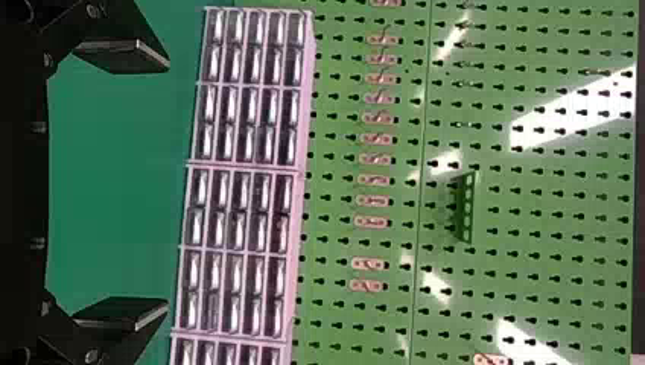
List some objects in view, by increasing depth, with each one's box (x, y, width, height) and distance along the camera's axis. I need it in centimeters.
- silver metal part: [272, 300, 11, 38]; 62.3 cm
- silver metal part: [251, 298, 11, 38]; 62.8 cm
- silver metal part: [230, 297, 10, 36]; 62.8 cm
- silver metal part: [253, 257, 12, 38]; 63.3 cm
- silver metal part: [275, 259, 11, 38]; 63.3 cm
- silver metal part: [256, 214, 12, 38]; 63.5 cm
- silver metal part: [259, 175, 12, 36]; 63.6 cm
- silver metal part: [278, 217, 11, 37]; 63.6 cm
- silver metal part: [231, 256, 12, 38]; 63.7 cm
- silver metal part: [213, 211, 12, 37]; 64.0 cm
- silver metal part: [190, 208, 14, 37]; 64.0 cm
- silver metal part: [216, 172, 14, 36]; 64.5 cm
- silver metal part: [248, 11, 18, 35]; 66.3 cm
- silver metal part: [268, 12, 18, 34]; 66.3 cm
- silver metal part: [227, 11, 18, 33]; 66.4 cm
- silver metal part: [288, 14, 18, 33]; 66.6 cm
- green pegboard: [237, 0, 400, 365]; 76.4 cm

